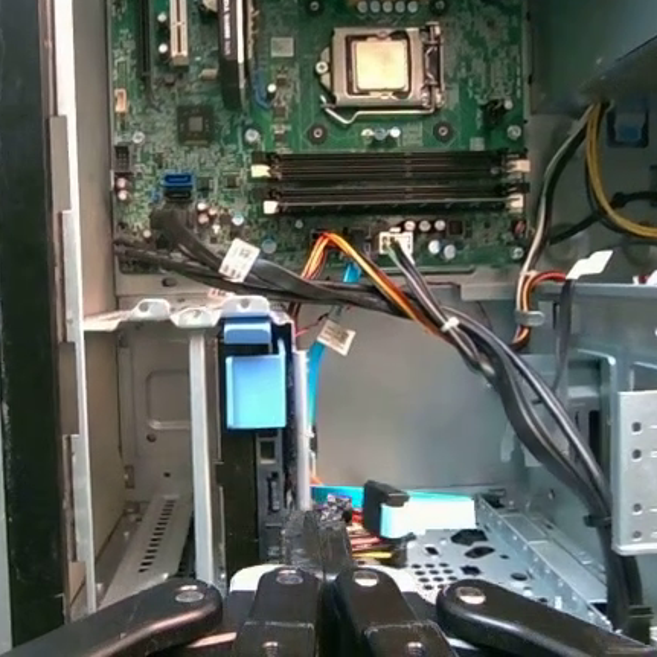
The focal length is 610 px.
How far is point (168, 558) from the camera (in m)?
0.276
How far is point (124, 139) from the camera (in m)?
0.349
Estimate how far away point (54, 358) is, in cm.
19.7
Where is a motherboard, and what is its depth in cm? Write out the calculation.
Pixel: (317, 78)
Edge pixels: (113, 99), (525, 99)
Apparent size = 525 - 113 = 412 px
True size ≈ 24.4 cm
Depth = focal length · true size / apparent size = 610 · 24.4 / 412 = 36.1 cm
